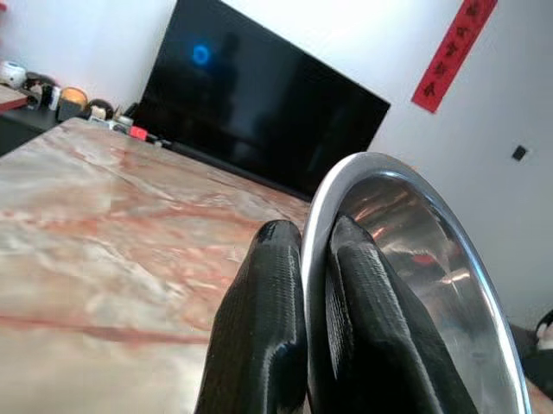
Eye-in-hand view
The camera depth at the spot at pixel (30, 91) is 1296 mm.
The camera depth at the spot at pixel (333, 257) is 76 mm.
The camera depth at the spot at pixel (441, 296) is 158 mm.
The camera depth at the spot at pixel (473, 259) is 158 mm.
The camera depth at the spot at pixel (90, 274) is 336 mm.
The camera depth at the spot at pixel (60, 339) is 255 mm.
The spot at pixel (64, 373) has a depth from the camera of 233 mm.
